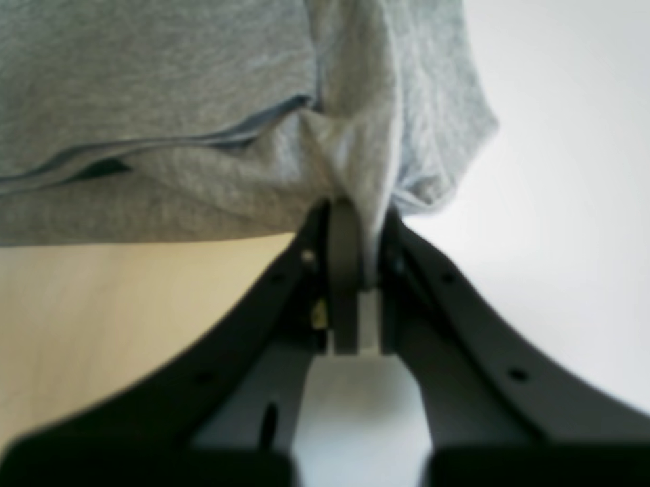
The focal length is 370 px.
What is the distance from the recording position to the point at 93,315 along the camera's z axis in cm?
13.2

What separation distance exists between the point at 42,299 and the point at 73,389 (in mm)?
32

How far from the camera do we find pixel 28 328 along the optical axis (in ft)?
0.446

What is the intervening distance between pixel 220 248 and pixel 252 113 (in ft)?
0.140

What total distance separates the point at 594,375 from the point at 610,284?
28mm

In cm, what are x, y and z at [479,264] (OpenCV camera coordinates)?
(4.8, 0.7, 11.1)

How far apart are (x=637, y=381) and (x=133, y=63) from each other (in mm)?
185

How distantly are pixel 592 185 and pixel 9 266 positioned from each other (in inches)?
7.56

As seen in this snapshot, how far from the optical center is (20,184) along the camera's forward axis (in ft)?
0.425

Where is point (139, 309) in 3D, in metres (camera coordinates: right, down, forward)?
(-0.060, 0.022, 0.129)

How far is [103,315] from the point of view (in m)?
0.131

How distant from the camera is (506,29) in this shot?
11.7cm

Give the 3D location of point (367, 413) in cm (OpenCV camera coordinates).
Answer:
(1.3, 5.2, 11.2)

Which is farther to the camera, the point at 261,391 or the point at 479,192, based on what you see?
the point at 479,192

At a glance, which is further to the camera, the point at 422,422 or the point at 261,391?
the point at 422,422

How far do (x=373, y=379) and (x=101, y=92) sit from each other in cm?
12.7

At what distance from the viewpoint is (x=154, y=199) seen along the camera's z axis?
123 mm

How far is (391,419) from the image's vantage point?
0.362 feet

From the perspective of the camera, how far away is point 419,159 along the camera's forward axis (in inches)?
4.18

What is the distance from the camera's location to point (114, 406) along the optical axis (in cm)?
5.6
